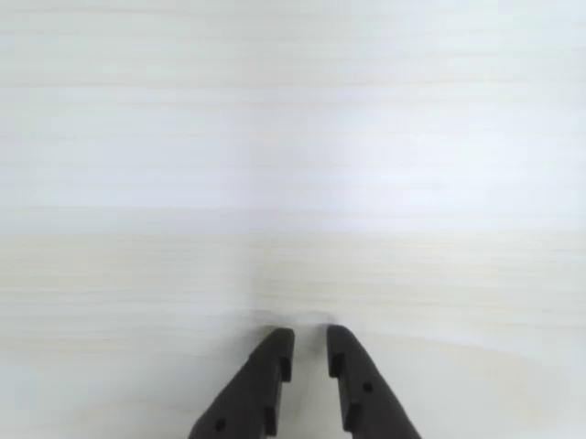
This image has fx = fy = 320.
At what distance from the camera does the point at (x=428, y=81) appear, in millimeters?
118 mm

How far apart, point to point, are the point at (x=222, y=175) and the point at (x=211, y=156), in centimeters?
0.8 cm

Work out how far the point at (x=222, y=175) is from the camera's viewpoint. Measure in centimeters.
12.1 cm

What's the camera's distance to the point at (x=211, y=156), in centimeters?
12.1 cm

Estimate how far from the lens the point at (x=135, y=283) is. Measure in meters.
0.123 m

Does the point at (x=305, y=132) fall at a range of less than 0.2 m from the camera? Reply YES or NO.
YES

